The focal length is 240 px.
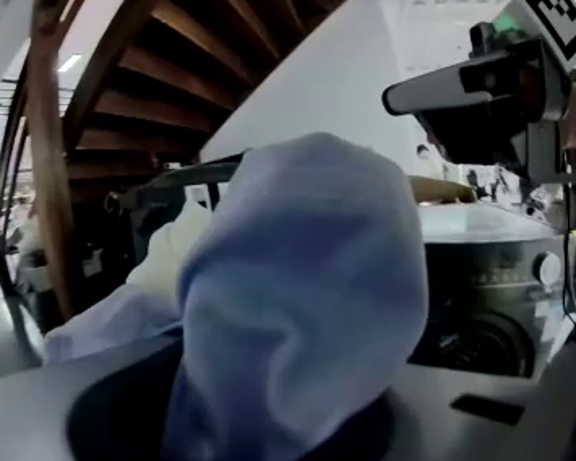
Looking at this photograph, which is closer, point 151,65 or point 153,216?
point 153,216

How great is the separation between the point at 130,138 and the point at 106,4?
2.775ft

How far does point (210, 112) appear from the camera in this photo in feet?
6.058

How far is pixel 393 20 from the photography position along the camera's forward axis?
175.1 centimetres

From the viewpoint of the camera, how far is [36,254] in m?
0.991

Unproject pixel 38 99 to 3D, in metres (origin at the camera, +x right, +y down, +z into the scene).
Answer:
(-1.240, -0.685, 0.720)

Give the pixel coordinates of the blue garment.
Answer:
(304,271)

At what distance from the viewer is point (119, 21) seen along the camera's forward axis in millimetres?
655

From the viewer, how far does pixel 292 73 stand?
1.717m

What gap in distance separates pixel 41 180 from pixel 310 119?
1826 millimetres

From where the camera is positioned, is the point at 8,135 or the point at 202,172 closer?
the point at 202,172

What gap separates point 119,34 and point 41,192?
2.900 ft

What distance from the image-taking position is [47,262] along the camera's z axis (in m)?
0.929

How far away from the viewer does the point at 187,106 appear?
61.25 inches

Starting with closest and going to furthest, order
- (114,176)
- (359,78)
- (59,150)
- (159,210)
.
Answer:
(159,210)
(59,150)
(114,176)
(359,78)

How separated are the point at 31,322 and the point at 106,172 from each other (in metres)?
1.528

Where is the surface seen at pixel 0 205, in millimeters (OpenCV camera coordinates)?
(-2506, -184, 1207)

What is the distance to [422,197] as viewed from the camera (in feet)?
4.729
